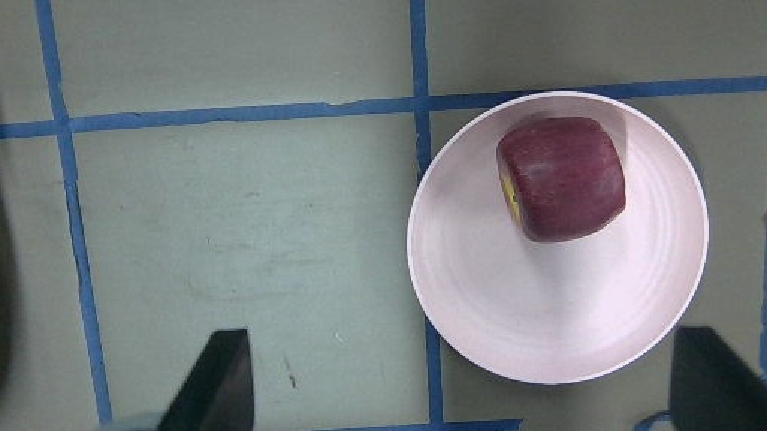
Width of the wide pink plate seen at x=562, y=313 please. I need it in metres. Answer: 0.195 m
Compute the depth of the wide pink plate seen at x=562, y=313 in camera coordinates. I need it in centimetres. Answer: 48.5 cm
